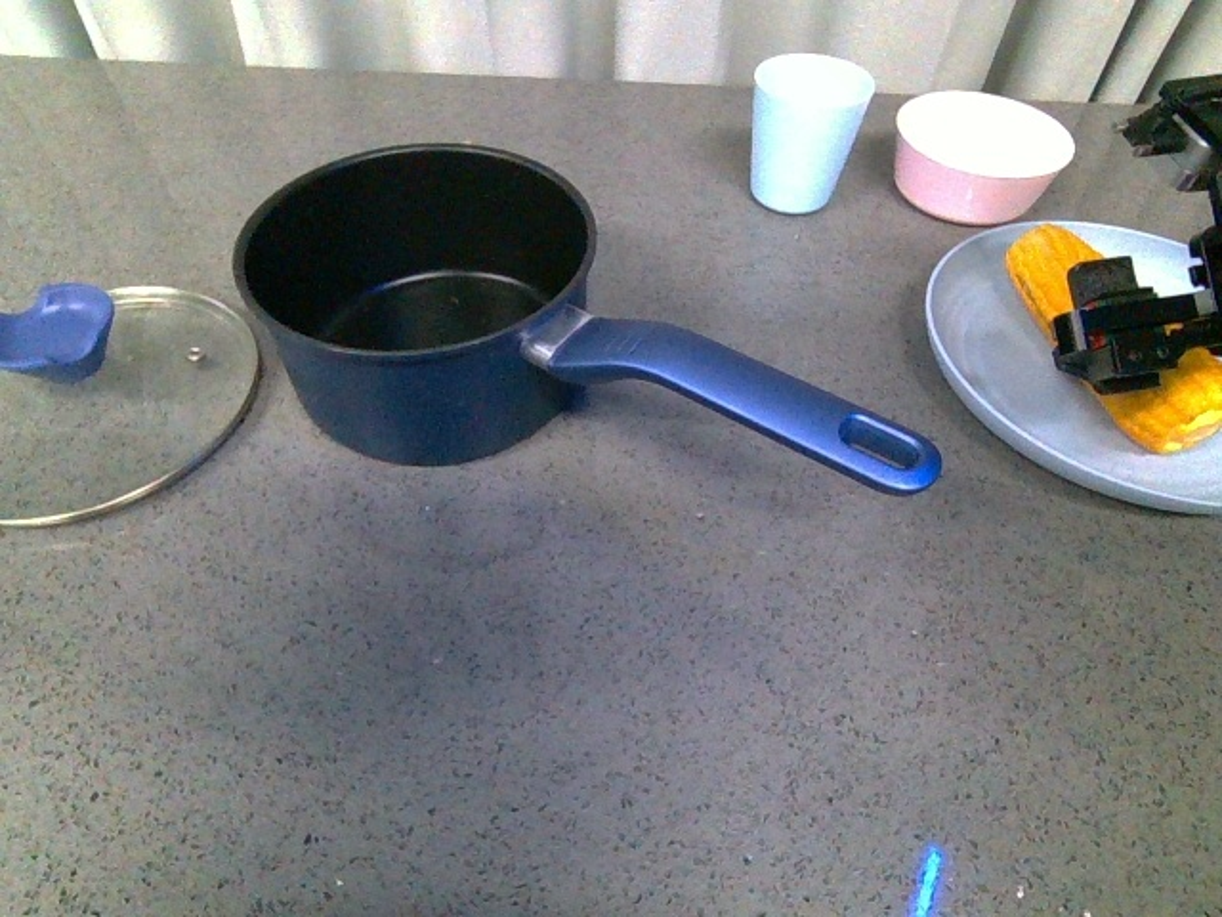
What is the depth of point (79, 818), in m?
0.277
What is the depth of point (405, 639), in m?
0.325
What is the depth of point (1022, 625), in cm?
33.4
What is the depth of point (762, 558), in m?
0.352
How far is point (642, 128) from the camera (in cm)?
61.6
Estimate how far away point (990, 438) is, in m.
0.406
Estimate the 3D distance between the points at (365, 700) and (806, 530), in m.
0.215
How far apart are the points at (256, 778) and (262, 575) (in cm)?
9.3
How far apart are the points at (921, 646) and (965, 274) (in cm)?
25.1
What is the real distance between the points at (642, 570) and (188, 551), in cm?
21.3
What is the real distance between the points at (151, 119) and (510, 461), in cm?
49.0
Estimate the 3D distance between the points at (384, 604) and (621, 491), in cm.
12.4
